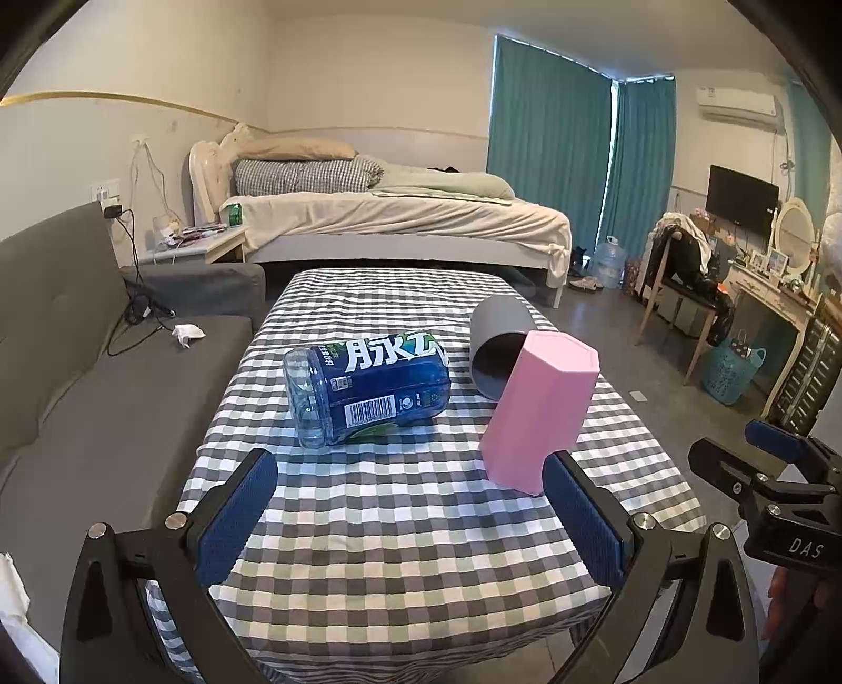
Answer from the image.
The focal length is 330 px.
How long is it, the blue labelled bottle near 368,386? 0.110 m.
Hey, how wide's the blue labelled bottle near 368,386? 0.062 m.
the depth at the bed near 400,221? 1.543 m.
Measure how far the blue labelled bottle near 368,386 and the pink faceted cup near 540,410 are from each other. 0.105 m.
Distance of the checked table near 400,531 relative to the bed near 400,221? 1.593 m.
Of the two, the pink faceted cup near 540,410 and the blue labelled bottle near 368,386, which is closest to the camera? The pink faceted cup.
How far off is the checked table near 400,531 from whoever took this picture? 0.171 m.
